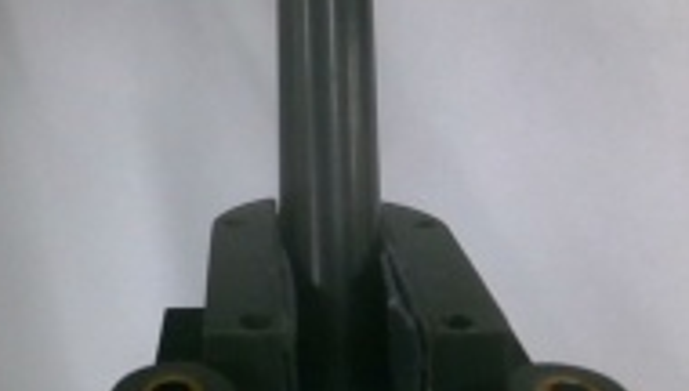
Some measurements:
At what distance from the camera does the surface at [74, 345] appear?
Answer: approx. 0.20 metres
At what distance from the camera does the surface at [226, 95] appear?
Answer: approx. 0.26 metres
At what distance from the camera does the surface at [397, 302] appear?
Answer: approx. 0.09 metres
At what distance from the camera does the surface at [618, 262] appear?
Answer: approx. 0.21 metres
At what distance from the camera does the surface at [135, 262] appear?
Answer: approx. 0.22 metres
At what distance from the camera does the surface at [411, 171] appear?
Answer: approx. 0.23 metres
